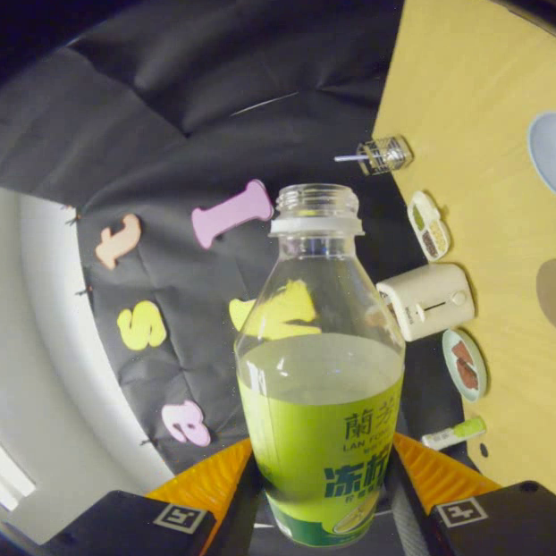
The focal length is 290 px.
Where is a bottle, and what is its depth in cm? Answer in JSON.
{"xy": [321, 340], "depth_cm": 8.9}
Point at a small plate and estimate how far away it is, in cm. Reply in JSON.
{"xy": [460, 349], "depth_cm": 66.5}
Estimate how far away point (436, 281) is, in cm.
53.8
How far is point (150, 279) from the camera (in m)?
0.907
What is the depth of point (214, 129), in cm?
73.4
